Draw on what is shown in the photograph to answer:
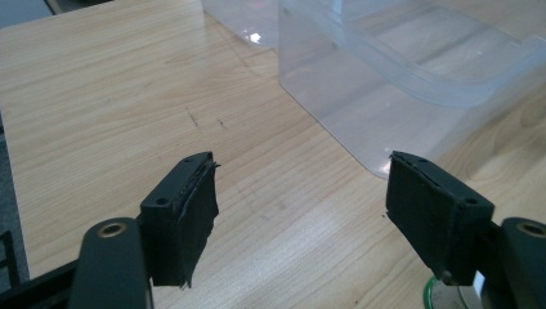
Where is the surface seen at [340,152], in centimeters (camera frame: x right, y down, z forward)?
(5.9, -0.2, 24.6)

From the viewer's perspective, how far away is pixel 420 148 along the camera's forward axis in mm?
198

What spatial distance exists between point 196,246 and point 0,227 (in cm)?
109.2

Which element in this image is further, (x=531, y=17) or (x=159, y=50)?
(x=531, y=17)

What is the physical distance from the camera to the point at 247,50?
1.095 feet

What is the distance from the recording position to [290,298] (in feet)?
0.582

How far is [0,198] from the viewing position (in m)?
0.874

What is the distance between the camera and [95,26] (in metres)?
0.367

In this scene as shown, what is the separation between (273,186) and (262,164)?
0.023m

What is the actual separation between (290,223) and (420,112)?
11.5 centimetres

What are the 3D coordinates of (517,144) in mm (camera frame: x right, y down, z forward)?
(222, -9, 253)

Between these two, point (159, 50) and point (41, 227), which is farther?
point (159, 50)

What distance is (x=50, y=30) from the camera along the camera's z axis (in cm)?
36.1

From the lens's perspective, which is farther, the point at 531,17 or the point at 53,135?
the point at 531,17

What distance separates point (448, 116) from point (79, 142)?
0.966ft

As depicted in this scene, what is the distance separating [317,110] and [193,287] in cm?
17.5

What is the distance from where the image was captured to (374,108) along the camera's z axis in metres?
0.199

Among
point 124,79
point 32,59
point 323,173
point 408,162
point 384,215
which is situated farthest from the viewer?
point 32,59

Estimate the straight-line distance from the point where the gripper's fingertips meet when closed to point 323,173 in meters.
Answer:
0.124

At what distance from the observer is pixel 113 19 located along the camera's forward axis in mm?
375

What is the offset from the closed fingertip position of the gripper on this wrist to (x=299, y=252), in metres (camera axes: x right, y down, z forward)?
(0.009, 0.061, 0.080)

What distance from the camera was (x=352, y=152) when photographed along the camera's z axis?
0.242 meters

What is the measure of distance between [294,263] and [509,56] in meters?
0.363

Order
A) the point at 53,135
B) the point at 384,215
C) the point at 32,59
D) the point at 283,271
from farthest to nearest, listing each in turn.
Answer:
1. the point at 32,59
2. the point at 53,135
3. the point at 384,215
4. the point at 283,271

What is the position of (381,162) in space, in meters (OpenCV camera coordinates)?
(0.086, 0.006, 0.222)

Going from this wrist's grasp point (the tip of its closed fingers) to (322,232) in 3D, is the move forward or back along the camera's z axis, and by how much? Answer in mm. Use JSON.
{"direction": "forward", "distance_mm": 89}

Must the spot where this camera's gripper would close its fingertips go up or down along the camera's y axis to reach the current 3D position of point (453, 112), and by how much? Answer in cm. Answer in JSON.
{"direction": "up", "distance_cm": 3.3}
